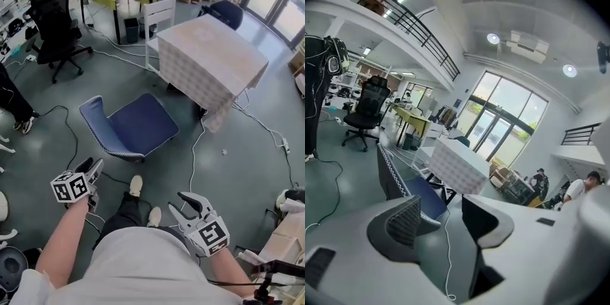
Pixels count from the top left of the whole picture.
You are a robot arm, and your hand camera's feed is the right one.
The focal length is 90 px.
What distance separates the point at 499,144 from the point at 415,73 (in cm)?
592.3

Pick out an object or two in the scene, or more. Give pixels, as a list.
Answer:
- chair (393, 179)

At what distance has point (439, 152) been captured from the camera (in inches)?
39.50

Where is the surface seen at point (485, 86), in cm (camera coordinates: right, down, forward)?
(154.5, -344.7, 408.6)

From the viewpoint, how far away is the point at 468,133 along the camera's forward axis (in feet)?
14.967

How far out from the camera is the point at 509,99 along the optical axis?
3.802m

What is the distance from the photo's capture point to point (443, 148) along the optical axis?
3.217 feet

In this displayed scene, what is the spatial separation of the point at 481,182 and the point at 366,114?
6.669ft

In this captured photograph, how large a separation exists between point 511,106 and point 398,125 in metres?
4.897

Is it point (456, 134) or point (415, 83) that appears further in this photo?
point (415, 83)

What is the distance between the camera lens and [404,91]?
15.665 ft

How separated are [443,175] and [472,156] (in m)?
0.487

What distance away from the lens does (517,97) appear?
3651mm

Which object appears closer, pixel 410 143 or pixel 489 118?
pixel 410 143

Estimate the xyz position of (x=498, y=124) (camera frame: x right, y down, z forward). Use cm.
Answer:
(197.3, -131.2, 413.0)

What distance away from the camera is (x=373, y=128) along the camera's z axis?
3.155 ft

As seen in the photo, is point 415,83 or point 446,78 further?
point 415,83

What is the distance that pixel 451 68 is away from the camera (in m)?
3.643
